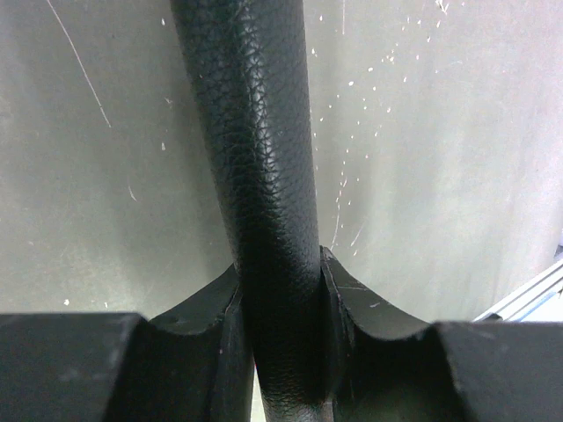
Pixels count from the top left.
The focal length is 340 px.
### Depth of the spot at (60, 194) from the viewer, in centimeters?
13.1

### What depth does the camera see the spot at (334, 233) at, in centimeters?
22.2

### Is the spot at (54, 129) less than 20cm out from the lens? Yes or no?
Yes

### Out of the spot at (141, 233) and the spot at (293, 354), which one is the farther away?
spot at (141, 233)

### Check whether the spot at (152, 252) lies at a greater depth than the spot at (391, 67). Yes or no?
No

